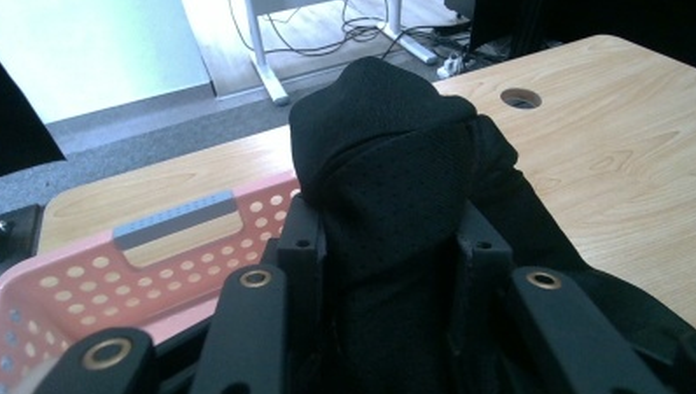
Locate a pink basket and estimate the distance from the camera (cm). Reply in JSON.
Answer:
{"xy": [69, 281], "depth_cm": 24.2}

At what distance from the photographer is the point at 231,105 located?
1694 millimetres

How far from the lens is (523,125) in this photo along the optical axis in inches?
17.38

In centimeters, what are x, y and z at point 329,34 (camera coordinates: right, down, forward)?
(-10.6, -93.5, 217.1)

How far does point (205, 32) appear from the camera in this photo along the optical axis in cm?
226.1

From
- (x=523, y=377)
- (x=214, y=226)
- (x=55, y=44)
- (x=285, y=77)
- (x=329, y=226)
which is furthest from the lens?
(x=285, y=77)

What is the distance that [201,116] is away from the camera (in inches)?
64.81

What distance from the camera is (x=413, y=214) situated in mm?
79

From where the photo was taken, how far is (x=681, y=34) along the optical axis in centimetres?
106.7

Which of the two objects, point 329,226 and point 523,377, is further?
point 329,226

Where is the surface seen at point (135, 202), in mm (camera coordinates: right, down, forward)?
(-217, 5, 384)

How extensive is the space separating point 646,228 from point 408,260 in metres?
0.354

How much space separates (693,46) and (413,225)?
1416 millimetres

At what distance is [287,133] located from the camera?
0.449 meters

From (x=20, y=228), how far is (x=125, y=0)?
0.890 meters

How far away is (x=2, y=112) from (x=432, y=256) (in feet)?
4.022

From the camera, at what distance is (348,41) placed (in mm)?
2103

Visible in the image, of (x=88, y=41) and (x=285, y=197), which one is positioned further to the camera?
(x=88, y=41)
